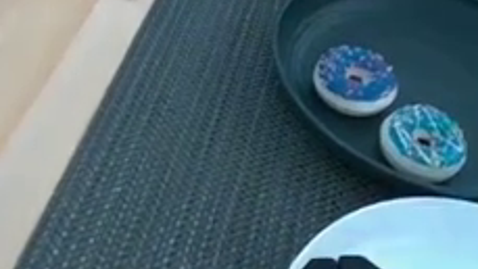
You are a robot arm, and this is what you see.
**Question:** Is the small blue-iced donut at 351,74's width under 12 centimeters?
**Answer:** Yes

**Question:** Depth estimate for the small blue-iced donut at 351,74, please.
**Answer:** Roughly 39.9 centimeters from the viewpoint.

